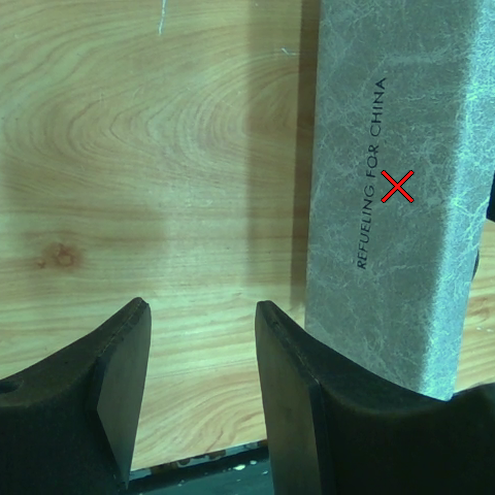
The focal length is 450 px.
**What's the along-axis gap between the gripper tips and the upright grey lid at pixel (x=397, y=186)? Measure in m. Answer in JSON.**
{"estimate_m": 0.030}

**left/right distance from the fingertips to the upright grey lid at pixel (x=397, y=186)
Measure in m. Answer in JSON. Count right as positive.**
{"right_m": 0.065}

